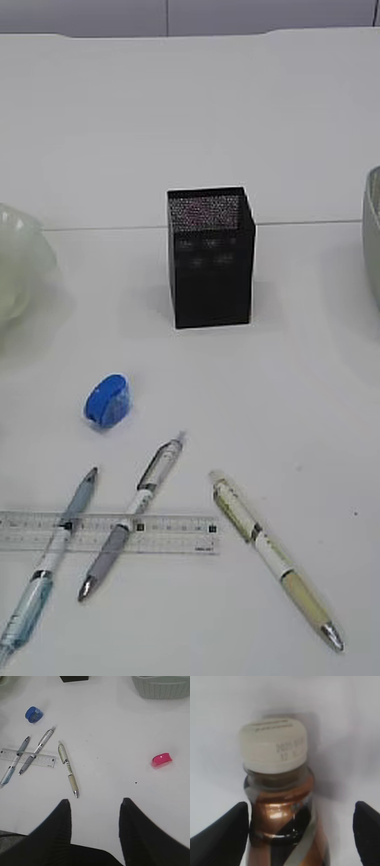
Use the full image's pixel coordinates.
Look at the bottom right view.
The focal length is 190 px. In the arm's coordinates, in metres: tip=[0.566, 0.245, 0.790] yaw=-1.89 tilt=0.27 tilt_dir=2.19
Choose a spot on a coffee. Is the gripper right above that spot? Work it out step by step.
Coffee: pixel (279, 807)
Where the gripper would land: (301, 816)
Error right in the image ≈ -0.009 m
Error up in the image ≈ 0.022 m
Image right, in the arm's axes = (cos(yaw), sin(yaw)) = (cos(-1.89), sin(-1.89)) = (-0.314, -0.949)
Image up, in the arm's axes = (-sin(yaw), cos(yaw)) = (0.949, -0.314)
Move = error right × image right + error up × image up = -0.009 × (-0.314, -0.949) + 0.022 × (0.949, -0.314) = (0.024, 0.002) m
Target = tip + move = (0.566, 0.245) + (0.024, 0.002) = (0.590, 0.247) m
Distance to move = √(0.024² + 0.002²) = 0.024 m
Lined up (within 0.02 m)? 0.024 ≥ 0.02, so no
